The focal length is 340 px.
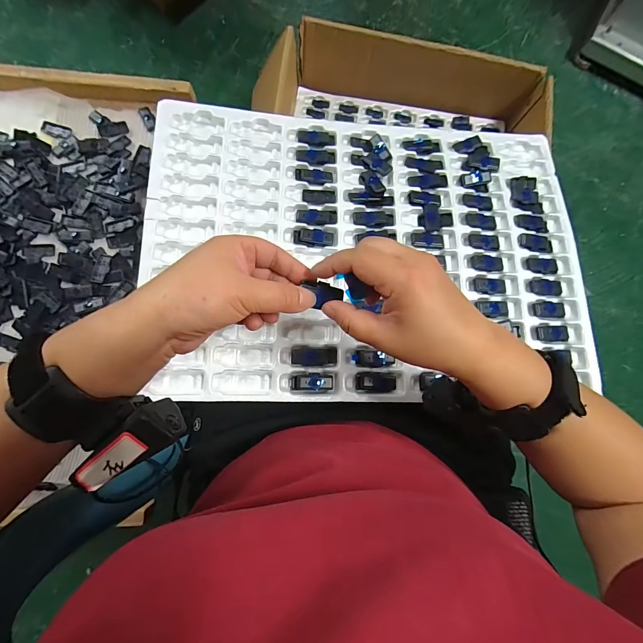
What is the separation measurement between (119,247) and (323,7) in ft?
3.573

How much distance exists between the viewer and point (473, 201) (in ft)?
1.361

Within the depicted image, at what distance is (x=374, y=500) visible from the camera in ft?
0.687

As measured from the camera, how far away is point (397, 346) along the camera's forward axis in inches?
8.74

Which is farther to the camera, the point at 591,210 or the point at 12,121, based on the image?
the point at 591,210

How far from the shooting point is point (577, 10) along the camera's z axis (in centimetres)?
101.7

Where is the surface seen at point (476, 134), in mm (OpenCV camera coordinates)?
(205, -248, 446)

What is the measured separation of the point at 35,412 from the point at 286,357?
0.217m

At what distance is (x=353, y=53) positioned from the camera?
0.737 m

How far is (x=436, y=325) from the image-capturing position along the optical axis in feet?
0.704

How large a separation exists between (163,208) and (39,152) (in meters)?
0.262

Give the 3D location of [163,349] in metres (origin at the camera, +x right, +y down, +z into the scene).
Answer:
(-0.096, 0.017, 0.204)

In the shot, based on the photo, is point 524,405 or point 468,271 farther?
point 468,271

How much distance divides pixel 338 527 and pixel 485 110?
36.87 inches

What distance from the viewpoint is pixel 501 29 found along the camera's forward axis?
102.7 centimetres

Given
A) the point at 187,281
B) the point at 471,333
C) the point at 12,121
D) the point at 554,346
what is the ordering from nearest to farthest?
the point at 187,281
the point at 471,333
the point at 554,346
the point at 12,121

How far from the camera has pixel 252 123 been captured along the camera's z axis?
42.3cm

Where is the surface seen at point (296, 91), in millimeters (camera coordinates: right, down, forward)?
(-58, -540, 792)

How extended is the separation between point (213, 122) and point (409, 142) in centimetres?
25.0

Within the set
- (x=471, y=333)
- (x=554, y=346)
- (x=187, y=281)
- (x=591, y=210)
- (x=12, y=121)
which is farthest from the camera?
(x=591, y=210)

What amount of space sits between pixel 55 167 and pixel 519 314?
0.638 metres

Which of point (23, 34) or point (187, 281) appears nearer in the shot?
point (187, 281)

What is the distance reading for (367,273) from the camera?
217 millimetres
